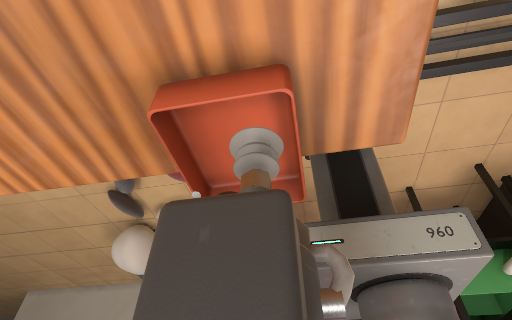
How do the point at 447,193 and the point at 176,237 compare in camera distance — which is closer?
the point at 176,237

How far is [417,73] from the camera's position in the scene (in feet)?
1.04

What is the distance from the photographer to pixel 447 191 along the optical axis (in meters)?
1.72

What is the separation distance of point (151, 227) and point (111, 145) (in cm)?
178.4

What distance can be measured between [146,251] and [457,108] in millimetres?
1838

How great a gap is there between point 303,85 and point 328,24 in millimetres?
69

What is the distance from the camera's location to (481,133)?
1.38 metres

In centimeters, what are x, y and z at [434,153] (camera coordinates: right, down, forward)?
(89.6, -3.3, 148.0)

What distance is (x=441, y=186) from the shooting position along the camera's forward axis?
5.516 ft

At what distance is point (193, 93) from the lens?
0.30 m

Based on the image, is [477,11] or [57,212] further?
[57,212]

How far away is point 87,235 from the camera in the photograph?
2119 millimetres

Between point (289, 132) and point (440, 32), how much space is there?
979mm

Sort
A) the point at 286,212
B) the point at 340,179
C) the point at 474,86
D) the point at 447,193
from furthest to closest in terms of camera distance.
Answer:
1. the point at 447,193
2. the point at 474,86
3. the point at 340,179
4. the point at 286,212

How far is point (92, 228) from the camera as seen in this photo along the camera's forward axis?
6.707 feet

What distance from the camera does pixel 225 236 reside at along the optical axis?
0.06m

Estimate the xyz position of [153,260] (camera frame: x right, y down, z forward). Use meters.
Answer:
(-0.021, 0.021, 0.061)

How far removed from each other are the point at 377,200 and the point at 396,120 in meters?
0.50

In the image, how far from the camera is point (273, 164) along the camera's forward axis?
0.12 meters

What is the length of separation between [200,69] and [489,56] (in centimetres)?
121.3

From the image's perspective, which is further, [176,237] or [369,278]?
[369,278]

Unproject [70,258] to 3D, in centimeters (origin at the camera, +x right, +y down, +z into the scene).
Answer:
(-151.6, 80.5, 240.8)

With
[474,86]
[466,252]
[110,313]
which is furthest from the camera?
[110,313]
